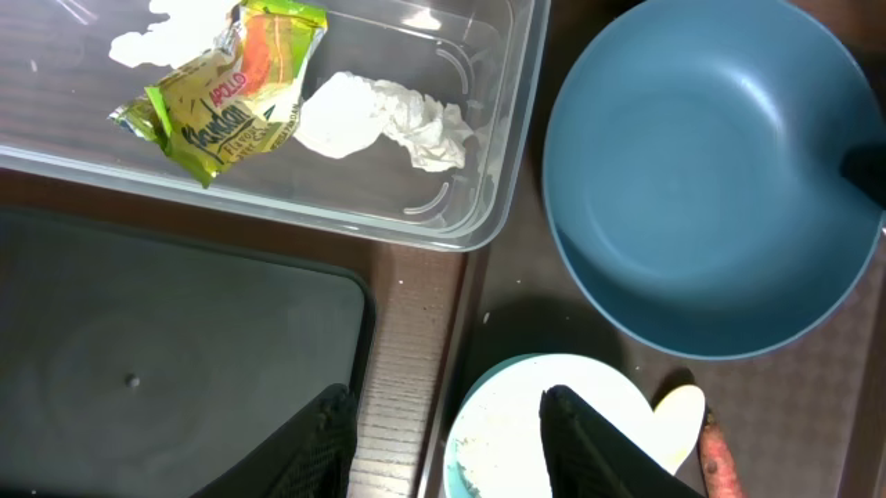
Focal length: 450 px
Q1. To keep a tool well away from the white tissue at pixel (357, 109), on which side of the orange-yellow-green wrapper should it wait, right or left in the image?
A1. Left.

Q2. Suppose the robot spins its wrist half a turn around the camera's viewing axis. Would the orange-yellow-green wrapper then appear right or left of the white tissue?
A2. Right.

